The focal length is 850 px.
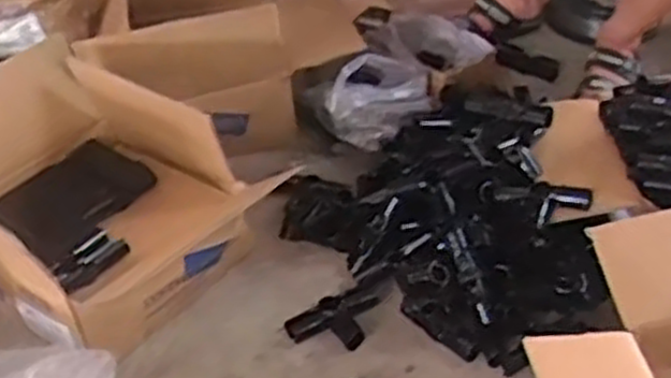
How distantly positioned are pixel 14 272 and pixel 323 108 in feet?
1.970

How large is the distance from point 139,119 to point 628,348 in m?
0.751

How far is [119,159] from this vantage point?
1319mm

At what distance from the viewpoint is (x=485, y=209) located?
1.181m

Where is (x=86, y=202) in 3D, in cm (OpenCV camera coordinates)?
(-35.9, 2.3, 127.9)

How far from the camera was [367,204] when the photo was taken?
124.9 centimetres

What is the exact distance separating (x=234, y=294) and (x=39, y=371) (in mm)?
295

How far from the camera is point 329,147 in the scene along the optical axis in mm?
1502

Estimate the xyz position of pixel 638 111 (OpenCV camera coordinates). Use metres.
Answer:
(0.429, -0.110, 1.190)

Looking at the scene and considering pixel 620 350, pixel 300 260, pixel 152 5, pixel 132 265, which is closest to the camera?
pixel 620 350

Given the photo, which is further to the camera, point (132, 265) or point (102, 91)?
point (102, 91)

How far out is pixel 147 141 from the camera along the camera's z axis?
1307 millimetres

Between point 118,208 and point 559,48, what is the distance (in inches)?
35.75

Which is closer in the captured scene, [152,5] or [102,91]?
[102,91]

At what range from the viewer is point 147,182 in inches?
51.69

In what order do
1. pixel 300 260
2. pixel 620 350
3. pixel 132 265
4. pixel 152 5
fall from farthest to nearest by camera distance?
pixel 152 5, pixel 300 260, pixel 132 265, pixel 620 350

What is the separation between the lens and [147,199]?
1273 mm

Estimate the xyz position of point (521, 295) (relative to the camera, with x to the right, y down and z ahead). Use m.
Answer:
(0.253, 0.146, 1.136)

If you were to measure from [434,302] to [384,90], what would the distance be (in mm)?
469

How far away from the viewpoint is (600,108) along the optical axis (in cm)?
123.4

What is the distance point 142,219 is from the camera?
3.994 ft

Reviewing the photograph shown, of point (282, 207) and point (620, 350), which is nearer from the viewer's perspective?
point (620, 350)

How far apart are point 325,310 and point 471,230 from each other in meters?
0.226
